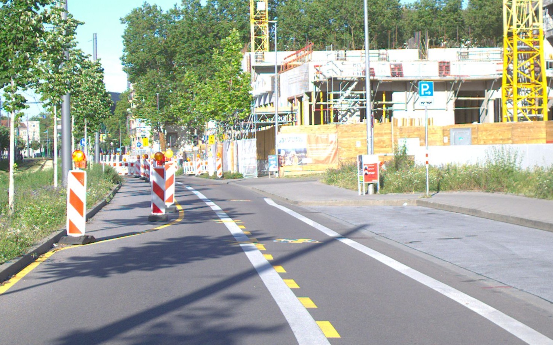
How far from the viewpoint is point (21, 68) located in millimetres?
27430

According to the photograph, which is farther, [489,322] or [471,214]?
[471,214]

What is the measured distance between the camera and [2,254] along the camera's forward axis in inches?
649

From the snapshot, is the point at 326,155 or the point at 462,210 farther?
the point at 326,155

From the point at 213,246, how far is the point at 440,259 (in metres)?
4.02

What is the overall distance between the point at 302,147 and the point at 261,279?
56427 mm

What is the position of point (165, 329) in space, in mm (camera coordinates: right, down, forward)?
(-943, 1327, 11047)

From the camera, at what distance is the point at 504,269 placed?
17.2 m

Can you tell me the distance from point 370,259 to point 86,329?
27.7 ft

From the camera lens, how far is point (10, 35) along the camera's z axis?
27.3 m

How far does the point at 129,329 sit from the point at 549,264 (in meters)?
7.97

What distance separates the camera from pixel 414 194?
1547 inches

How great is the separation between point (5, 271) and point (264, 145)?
6181 centimetres

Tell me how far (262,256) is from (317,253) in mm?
1220

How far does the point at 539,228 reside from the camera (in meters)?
24.6

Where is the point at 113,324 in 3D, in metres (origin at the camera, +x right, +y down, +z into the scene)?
(-1.41, 1.32, 11.30)

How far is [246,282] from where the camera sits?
15326mm

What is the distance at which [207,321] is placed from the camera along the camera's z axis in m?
11.8

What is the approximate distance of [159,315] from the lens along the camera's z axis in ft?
39.5

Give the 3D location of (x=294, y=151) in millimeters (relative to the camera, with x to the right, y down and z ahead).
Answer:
(1005, -1166, 71914)

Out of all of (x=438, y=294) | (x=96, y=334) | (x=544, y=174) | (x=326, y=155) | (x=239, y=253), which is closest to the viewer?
(x=96, y=334)

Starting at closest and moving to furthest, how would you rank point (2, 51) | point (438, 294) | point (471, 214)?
point (438, 294), point (2, 51), point (471, 214)

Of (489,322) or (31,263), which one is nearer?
(489,322)
